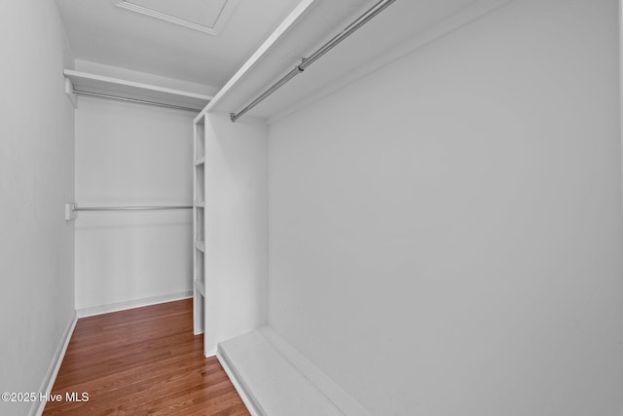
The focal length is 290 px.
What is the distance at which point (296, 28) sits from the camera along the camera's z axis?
4.00 ft

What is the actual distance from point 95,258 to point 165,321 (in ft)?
3.39

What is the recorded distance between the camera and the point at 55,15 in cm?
203

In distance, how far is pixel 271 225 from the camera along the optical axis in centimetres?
254

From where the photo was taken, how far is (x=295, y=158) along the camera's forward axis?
7.20 feet

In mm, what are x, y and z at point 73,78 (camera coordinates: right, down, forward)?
(-2015, -1096, 2469)

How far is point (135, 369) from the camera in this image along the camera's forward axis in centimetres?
209

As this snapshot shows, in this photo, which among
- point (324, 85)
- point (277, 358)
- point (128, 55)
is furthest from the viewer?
point (128, 55)

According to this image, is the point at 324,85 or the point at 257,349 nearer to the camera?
the point at 324,85

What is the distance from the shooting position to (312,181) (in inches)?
78.7

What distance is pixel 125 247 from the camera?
3236 millimetres

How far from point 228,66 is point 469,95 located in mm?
2606

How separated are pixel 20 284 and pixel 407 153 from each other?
6.18 feet

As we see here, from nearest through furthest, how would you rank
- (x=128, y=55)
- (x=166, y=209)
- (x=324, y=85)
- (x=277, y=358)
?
(x=324, y=85)
(x=277, y=358)
(x=128, y=55)
(x=166, y=209)

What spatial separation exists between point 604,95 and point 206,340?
259cm

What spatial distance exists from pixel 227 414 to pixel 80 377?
1.14m

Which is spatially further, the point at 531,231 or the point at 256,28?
the point at 256,28

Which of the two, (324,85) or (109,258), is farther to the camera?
(109,258)

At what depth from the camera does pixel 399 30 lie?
4.00 ft

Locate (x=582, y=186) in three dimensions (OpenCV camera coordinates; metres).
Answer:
(0.77, -0.06, 0.83)

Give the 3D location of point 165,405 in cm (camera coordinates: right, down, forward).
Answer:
(-87, 118, 174)

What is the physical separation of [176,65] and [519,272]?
3324 millimetres

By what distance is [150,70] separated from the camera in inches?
122
